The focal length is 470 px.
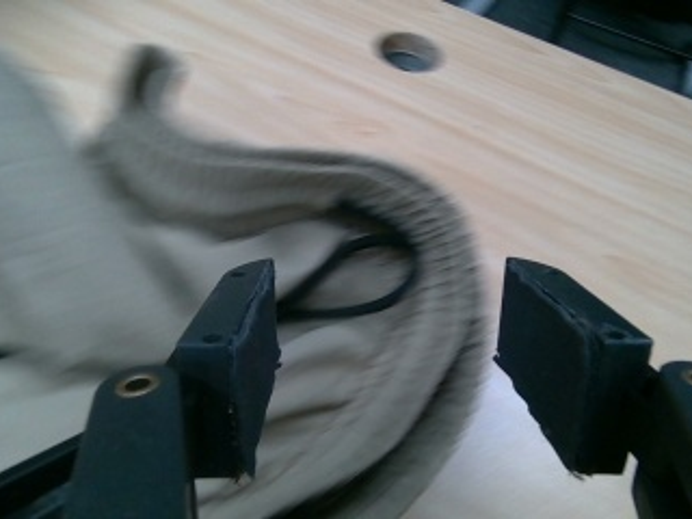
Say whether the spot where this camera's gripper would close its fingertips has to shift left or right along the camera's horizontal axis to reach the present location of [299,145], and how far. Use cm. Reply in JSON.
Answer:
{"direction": "left", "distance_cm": 3.7}

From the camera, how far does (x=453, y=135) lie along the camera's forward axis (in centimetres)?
30.2

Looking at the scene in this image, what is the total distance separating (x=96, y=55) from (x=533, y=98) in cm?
29.7

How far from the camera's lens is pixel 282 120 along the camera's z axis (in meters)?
0.290

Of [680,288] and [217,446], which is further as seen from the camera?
[680,288]

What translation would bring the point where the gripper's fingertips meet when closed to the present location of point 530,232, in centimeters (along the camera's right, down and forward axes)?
(9.6, -2.2, 15.4)

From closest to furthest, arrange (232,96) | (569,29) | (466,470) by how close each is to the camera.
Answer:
(466,470), (232,96), (569,29)

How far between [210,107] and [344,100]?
8.5 centimetres

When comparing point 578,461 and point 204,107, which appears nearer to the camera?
point 578,461

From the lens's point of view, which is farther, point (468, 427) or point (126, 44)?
point (126, 44)

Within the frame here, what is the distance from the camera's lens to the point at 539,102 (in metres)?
0.332

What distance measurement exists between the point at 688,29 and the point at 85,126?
2140mm

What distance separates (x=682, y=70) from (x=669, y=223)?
1.734 m

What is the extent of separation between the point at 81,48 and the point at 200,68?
7.7cm

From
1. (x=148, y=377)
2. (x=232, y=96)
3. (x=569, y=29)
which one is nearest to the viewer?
(x=148, y=377)

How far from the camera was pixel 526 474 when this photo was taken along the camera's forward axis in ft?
0.639

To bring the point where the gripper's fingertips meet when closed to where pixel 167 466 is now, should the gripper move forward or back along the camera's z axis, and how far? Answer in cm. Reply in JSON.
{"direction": "back", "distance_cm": 6.0}

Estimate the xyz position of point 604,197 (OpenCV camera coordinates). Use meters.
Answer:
(0.160, -0.038, 0.289)

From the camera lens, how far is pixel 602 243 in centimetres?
26.9

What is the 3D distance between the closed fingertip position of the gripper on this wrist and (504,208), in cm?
18.5

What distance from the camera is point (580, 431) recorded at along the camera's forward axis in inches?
2.84

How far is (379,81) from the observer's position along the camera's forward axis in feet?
1.061

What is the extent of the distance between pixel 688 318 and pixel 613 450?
0.739 feet

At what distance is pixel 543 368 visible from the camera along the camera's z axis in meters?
0.083

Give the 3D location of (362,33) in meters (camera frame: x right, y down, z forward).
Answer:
(0.012, -0.170, 0.351)

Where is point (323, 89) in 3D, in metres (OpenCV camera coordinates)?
(-0.015, -0.113, 0.311)

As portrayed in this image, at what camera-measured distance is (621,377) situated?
0.069 metres
